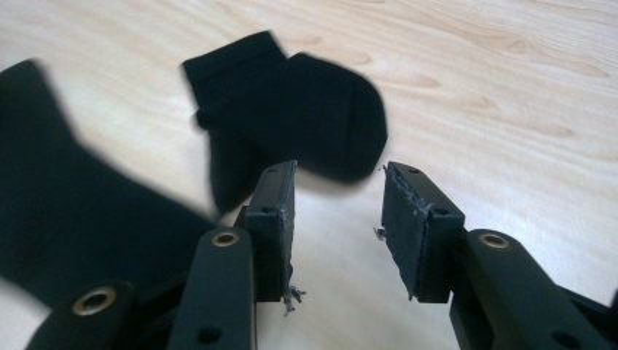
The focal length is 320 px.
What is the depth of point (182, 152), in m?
0.201
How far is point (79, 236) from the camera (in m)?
0.176
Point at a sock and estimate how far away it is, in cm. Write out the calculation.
Pixel: (296, 105)
Edge pixels: (209, 129), (376, 91)
Apparent size = sqrt((376 - 209)^2 + (129 - 91)^2) = 171 px
Real size ≈ 11.1 cm
Distance = focal length * real size / apparent size = 320 * 11.1 / 171 = 20.8 cm
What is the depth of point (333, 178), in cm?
18.8
